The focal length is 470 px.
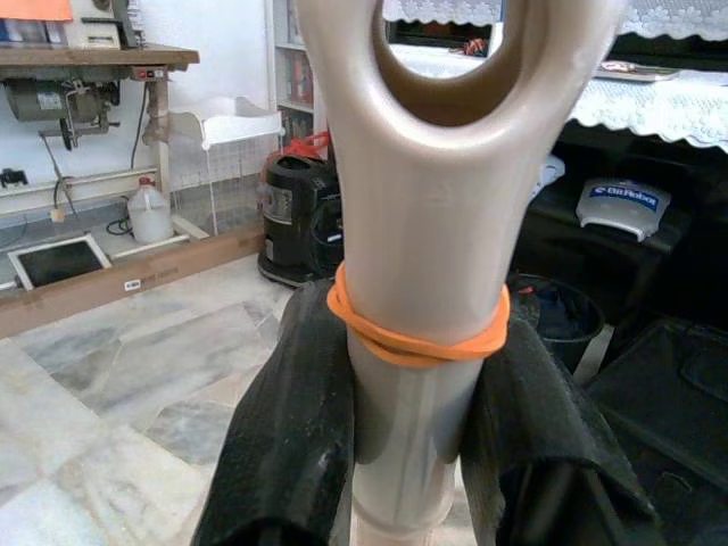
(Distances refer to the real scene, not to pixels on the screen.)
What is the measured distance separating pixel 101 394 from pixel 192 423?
0.843ft

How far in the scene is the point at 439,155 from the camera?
0.068 metres

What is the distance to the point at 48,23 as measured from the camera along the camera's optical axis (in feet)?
4.319

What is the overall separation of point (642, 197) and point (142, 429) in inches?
48.30

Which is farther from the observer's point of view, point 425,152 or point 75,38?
point 75,38

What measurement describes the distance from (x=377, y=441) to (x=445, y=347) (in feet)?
0.079

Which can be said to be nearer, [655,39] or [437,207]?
[437,207]

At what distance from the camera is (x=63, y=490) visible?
900 millimetres

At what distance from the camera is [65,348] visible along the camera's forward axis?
1.233 m

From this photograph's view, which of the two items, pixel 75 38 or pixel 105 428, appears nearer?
pixel 105 428

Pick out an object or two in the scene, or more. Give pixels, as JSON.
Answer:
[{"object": "pale broom handle", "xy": [416, 215]}]

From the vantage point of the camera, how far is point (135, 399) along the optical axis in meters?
1.087

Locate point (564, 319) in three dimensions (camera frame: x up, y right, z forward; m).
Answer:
(-0.105, 0.431, 1.005)

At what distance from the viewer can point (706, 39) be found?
1.089 meters

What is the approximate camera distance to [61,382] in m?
1.128

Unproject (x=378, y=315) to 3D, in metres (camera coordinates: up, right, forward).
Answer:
(-0.006, 0.001, 0.060)

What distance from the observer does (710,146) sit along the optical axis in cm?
91.2

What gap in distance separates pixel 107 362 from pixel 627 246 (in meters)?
1.282
